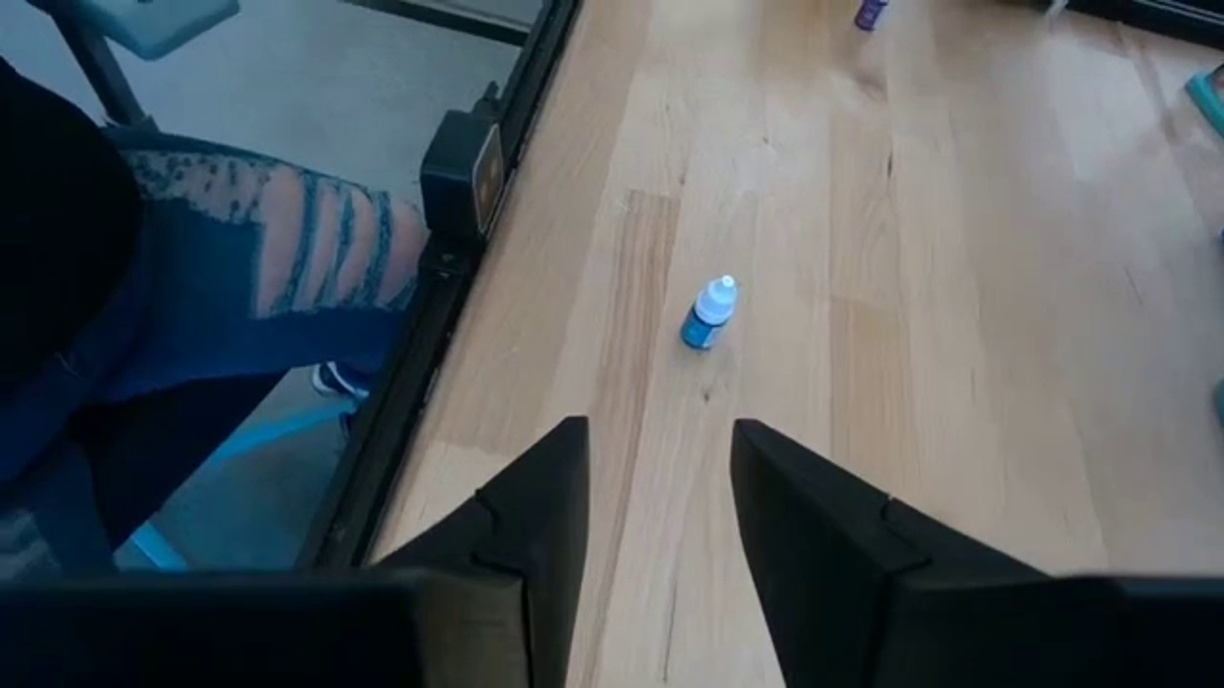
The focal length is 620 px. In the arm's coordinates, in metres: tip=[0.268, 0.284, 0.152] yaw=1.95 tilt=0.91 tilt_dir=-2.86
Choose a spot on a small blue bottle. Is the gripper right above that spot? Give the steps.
Small blue bottle: pixel (708, 310)
Going straight down, the gripper lands at: (583, 598)
Offset right in the picture: about 0.053 m
Offset up in the picture: about 0.125 m
Picture right, in the arm's axes = (cos(yaw), sin(yaw)) = (cos(1.95), sin(1.95)) = (-0.370, 0.929)
Picture up, in the arm's axes = (-sin(yaw), cos(yaw)) = (-0.929, -0.370)
Move = offset right * picture right + offset up * picture up = 0.053 * (-0.370, 0.929) + 0.125 * (-0.929, -0.370) = (-0.136, 0.003) m
New position = tip + move = (0.268, 0.284) + (-0.136, 0.003) = (0.132, 0.287) m
Distance to move = sqrt((-0.136)^2 + 0.003^2) = 0.136 m
Lined up (within 0.02 m)? 0.136 >= 0.02, so no
